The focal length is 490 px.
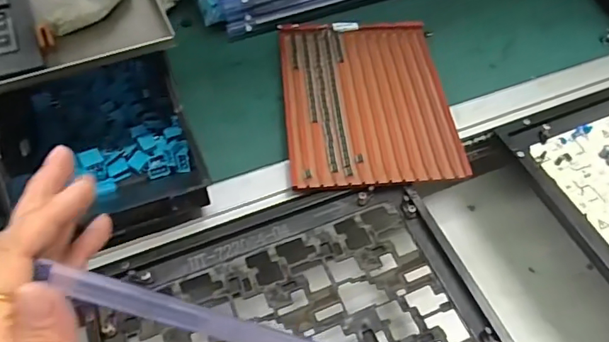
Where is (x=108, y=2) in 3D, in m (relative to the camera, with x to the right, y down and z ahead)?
(-0.159, -0.138, 0.405)

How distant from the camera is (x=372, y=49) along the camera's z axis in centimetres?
58.9

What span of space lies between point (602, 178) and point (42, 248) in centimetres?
51.6

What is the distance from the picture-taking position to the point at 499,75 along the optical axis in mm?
590

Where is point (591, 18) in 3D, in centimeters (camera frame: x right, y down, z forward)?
(39.8, -21.2, 65.3)

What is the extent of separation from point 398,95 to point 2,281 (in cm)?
43.3

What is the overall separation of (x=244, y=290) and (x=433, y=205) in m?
0.286

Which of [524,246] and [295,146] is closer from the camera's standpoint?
[295,146]

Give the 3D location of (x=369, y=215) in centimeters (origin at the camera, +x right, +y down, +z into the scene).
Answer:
(6.6, 4.4, 48.8)

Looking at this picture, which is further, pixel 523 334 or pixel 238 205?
pixel 523 334

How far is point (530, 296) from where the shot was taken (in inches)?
21.72

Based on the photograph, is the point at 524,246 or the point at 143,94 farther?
the point at 524,246

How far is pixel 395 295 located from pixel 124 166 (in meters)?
0.293

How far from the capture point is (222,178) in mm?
492

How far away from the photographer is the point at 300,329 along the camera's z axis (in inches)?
16.72

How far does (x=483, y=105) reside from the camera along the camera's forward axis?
0.545 m

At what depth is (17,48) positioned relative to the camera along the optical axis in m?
0.378

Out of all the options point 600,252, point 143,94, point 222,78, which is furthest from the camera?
point 222,78

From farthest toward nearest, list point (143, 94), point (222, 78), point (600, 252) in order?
point (222, 78) → point (143, 94) → point (600, 252)

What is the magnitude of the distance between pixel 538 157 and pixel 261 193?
29.9 centimetres

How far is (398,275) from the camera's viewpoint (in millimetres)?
452

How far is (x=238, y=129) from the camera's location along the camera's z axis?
53.4cm

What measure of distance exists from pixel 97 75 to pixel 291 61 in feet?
0.686
